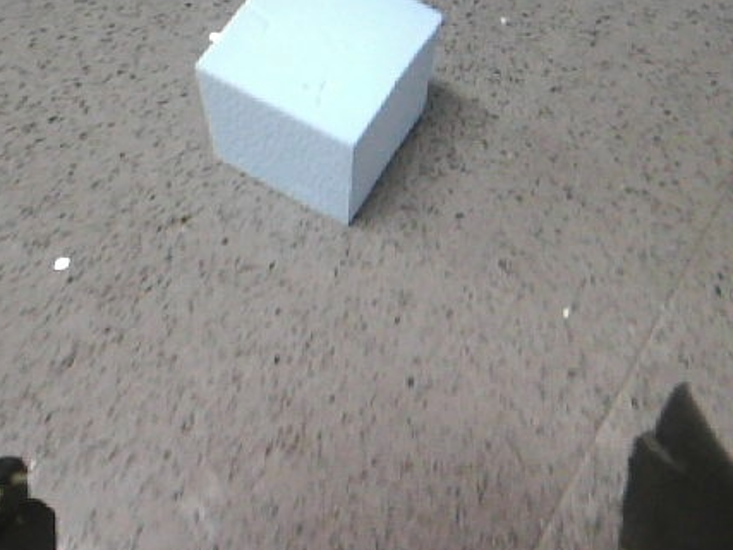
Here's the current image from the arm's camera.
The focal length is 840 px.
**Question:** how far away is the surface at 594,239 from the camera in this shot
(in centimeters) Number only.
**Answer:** 32

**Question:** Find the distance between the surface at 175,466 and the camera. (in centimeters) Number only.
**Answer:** 28

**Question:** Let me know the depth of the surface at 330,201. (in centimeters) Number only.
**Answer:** 30

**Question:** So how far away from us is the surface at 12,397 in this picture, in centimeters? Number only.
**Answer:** 28

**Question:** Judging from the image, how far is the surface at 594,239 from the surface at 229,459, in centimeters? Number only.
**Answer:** 16

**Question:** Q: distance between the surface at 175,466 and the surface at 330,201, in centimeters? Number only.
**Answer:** 11

